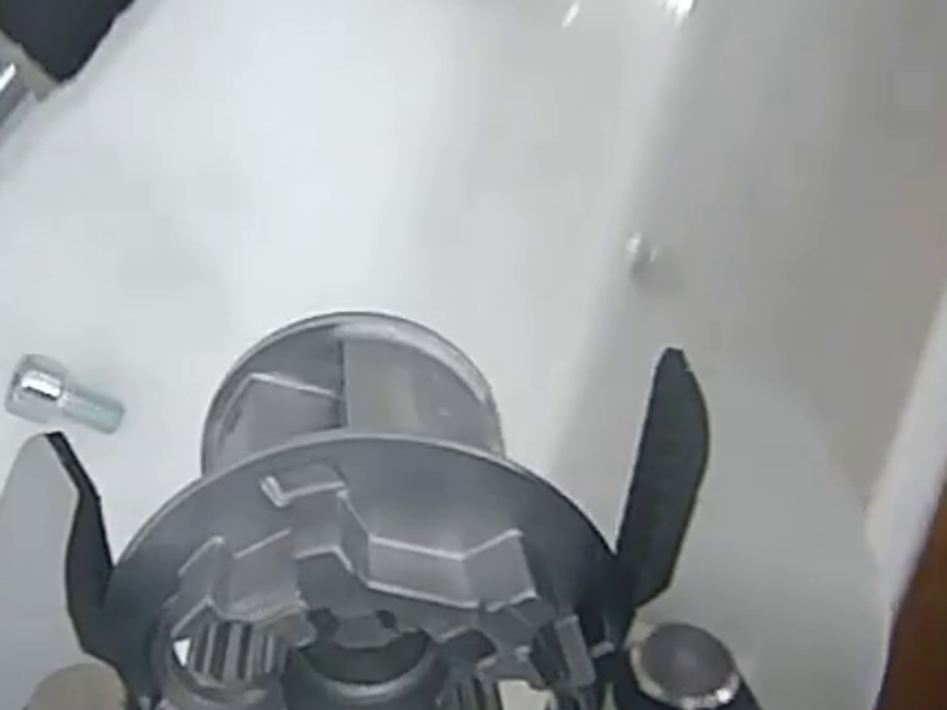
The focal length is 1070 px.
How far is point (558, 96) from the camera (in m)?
0.225
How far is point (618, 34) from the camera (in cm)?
22.4
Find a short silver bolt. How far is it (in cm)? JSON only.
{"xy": [40, 392], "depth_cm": 21.4}
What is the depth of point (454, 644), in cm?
11.0
